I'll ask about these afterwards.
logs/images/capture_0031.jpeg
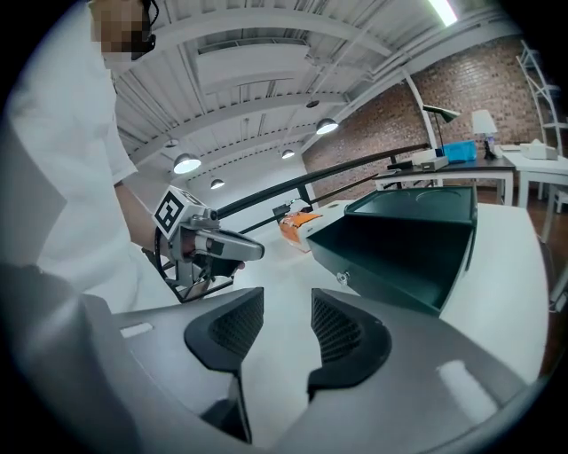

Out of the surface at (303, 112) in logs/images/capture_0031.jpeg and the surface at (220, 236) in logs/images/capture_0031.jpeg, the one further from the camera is the surface at (303, 112) in logs/images/capture_0031.jpeg.
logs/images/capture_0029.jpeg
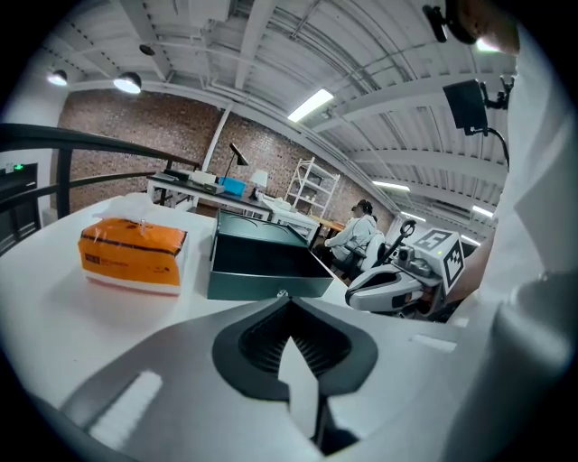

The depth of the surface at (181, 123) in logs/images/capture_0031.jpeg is 2.04 m.
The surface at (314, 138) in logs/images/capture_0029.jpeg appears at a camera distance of 3.03 m.
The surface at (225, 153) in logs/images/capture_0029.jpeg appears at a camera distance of 2.72 m.
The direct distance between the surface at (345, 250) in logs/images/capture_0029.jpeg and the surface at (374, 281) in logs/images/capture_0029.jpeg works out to 1.38 m.
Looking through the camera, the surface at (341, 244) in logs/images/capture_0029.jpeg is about 1.54 m away.
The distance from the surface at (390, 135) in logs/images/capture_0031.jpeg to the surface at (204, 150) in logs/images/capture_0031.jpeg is 5.18 m.
